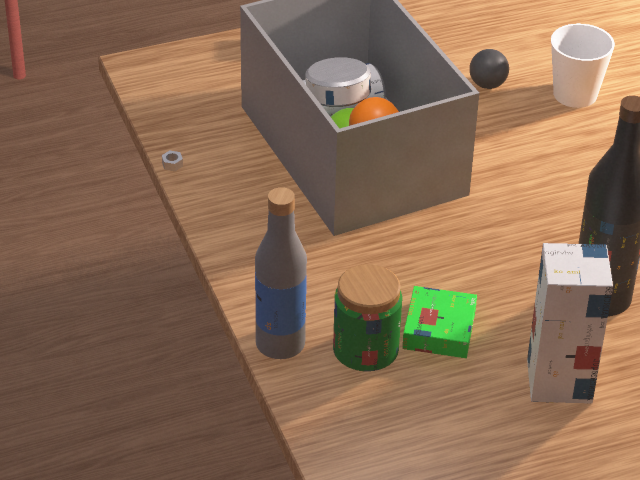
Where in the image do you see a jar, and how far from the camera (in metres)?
(367, 318), 2.070 metres

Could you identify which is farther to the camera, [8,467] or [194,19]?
[194,19]

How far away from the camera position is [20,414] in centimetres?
327.8

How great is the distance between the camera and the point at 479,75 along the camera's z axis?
252.5cm

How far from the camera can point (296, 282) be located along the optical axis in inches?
81.56

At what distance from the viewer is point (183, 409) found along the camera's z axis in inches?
129.74

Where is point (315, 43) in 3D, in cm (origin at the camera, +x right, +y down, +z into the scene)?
(-0.6, -27.4, 249.4)

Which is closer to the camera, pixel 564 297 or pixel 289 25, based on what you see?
pixel 564 297

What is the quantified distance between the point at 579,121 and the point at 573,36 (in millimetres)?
124

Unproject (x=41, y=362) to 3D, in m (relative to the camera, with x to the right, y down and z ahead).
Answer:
(-0.525, 0.231, 3.378)

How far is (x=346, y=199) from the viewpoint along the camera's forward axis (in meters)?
2.282

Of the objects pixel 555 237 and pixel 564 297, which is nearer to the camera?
pixel 564 297

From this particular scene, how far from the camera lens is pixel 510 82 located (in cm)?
257.0

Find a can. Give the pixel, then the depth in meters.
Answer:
[339,81], 2.303 meters

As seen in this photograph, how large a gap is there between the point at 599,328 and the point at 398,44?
597 millimetres

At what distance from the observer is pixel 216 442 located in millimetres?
3236

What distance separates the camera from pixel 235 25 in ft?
13.824

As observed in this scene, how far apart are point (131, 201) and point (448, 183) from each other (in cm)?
149.3

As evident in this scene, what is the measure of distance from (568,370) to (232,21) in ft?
7.591
